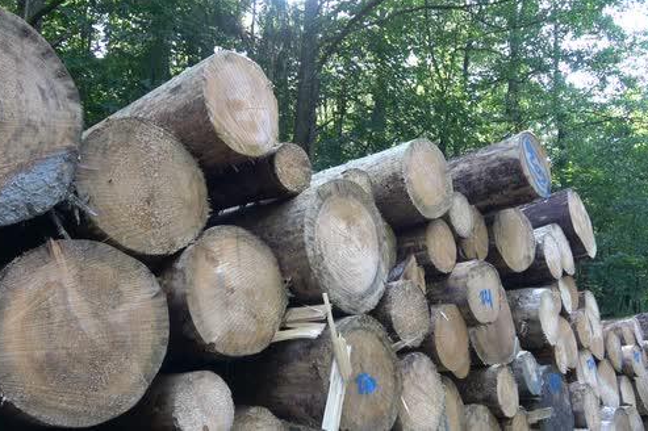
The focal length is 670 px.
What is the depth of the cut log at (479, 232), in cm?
428.9
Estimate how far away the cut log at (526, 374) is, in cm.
432.8
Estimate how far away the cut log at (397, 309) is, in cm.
324.4
